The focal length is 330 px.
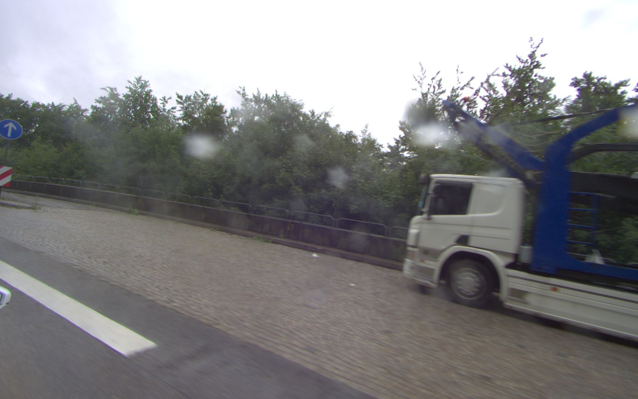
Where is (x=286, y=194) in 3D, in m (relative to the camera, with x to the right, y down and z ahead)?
(-1.81, -0.27, 18.58)

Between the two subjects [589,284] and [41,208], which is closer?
[589,284]

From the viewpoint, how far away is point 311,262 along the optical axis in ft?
30.7

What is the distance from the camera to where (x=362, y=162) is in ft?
56.0

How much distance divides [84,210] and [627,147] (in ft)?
63.3

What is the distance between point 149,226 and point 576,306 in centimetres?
1276

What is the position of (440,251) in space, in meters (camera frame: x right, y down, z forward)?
(2.60, 1.07, 7.04)

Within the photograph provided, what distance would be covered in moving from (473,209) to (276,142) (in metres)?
15.2

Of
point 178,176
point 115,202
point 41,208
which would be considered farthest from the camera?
point 178,176

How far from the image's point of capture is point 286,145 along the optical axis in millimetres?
19944

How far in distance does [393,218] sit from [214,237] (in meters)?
9.79

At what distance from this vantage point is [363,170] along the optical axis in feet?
54.3

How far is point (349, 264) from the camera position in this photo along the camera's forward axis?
9917mm

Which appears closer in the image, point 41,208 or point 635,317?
point 635,317

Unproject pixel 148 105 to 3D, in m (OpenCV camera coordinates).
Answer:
(-19.53, -10.30, 38.04)

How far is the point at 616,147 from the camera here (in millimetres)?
7473

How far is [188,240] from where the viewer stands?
9.96 m

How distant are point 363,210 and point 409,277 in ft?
26.9

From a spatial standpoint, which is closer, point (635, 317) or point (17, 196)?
point (635, 317)

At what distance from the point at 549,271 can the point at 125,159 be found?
28350 millimetres

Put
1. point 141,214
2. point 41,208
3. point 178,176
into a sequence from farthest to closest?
point 178,176
point 141,214
point 41,208

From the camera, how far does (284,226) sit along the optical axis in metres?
13.4

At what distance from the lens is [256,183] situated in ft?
62.5
